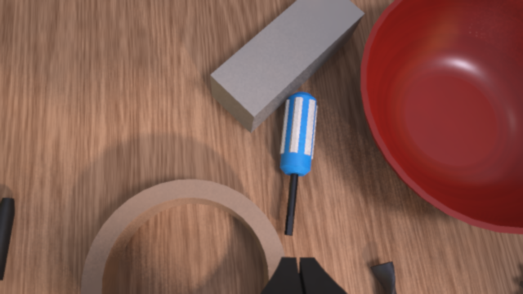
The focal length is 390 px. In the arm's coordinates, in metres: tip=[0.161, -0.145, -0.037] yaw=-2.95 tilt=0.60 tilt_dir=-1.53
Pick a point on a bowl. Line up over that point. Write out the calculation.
Bowl: at (451, 104)
Going straight down, the gripper lands at: (275, 266)
Offset right in the image ≈ 0.110 m
Offset up in the image ≈ 0.096 m
Image right, in the arm's axes = (cos(yaw), sin(yaw)) = (cos(-2.95), sin(-2.95)) = (-0.982, -0.190)
Image up, in the arm's axes = (-sin(yaw), cos(yaw)) = (0.190, -0.982)
Move = offset right · image right + offset up · image up = 0.110 · (-0.982, -0.190) + 0.096 · (0.190, -0.982) = (-0.090, -0.115) m
Target = tip + move = (0.161, -0.145) + (-0.090, -0.115) = (0.071, -0.260) m
Length of the move = √((-0.090)² + (-0.115)²) = 0.146 m
Lined up before moving (within 0.02 m)? 0.146 ≥ 0.02, so no
